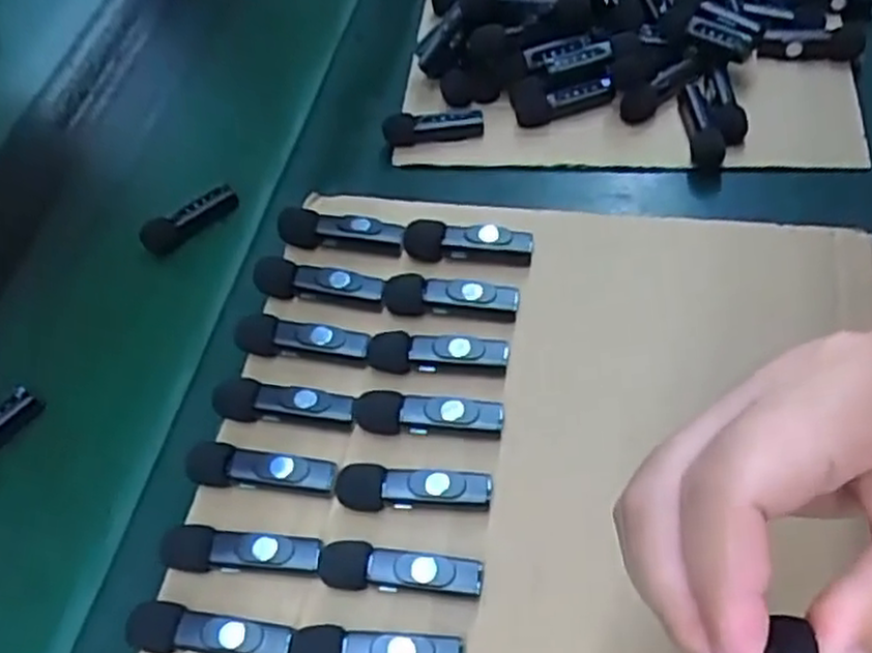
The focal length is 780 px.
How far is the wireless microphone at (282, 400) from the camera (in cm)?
35.1
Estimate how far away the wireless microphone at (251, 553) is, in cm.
31.9
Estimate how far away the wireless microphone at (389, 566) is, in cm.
31.1
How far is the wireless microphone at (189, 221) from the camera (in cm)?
50.5
